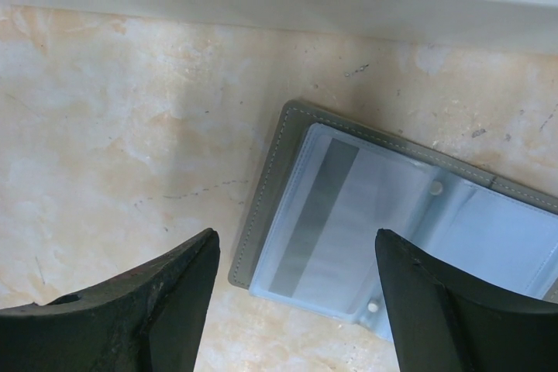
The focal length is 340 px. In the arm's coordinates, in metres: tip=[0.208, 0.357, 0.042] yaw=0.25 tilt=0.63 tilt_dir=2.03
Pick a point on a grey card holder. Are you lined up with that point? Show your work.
Grey card holder: at (308, 124)
Spot straight below the gripper: (306, 216)
Error right in the picture ≈ 0.001 m
Error up in the picture ≈ 0.047 m
Picture right, in the arm's axes = (cos(yaw), sin(yaw)) = (cos(0.25), sin(0.25)) = (0.969, 0.247)
Picture up, in the arm's axes = (-sin(yaw), cos(yaw)) = (-0.247, 0.969)
Move = error right · picture right + error up · picture up = 0.001 · (0.969, 0.247) + 0.047 · (-0.247, 0.969) = (-0.011, 0.046) m
Target = tip + move = (0.208, 0.357) + (-0.011, 0.046) = (0.197, 0.403) m
Length of the move = √((-0.011)² + 0.046²) = 0.047 m
Lined up (within 0.02 m)? 0.047 ≥ 0.02, so no
